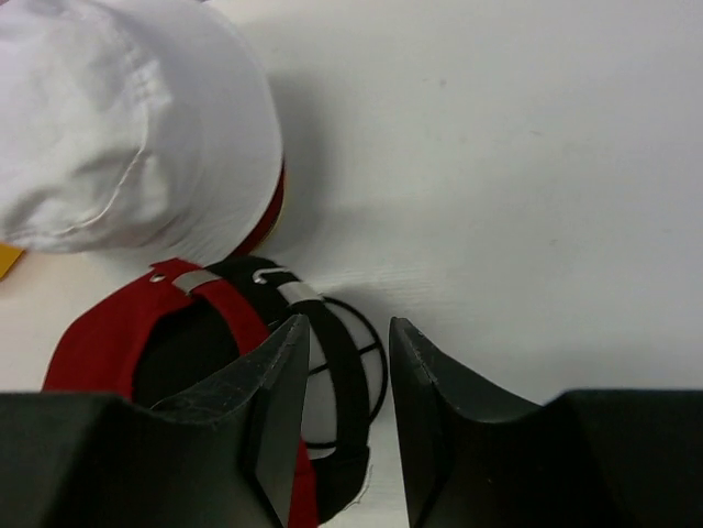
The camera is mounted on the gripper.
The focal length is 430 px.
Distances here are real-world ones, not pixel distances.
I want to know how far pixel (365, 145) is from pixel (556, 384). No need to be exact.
29 cm
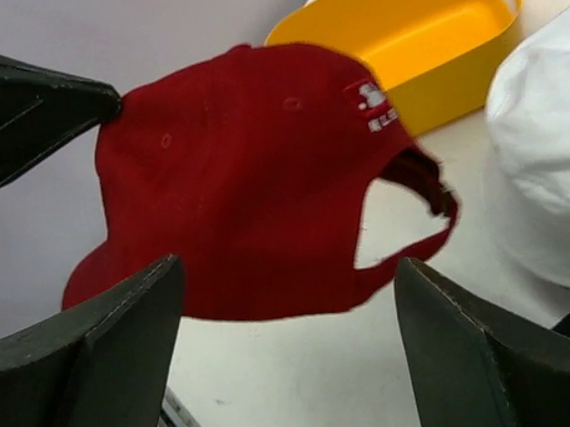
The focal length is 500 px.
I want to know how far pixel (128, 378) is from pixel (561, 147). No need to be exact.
29 cm
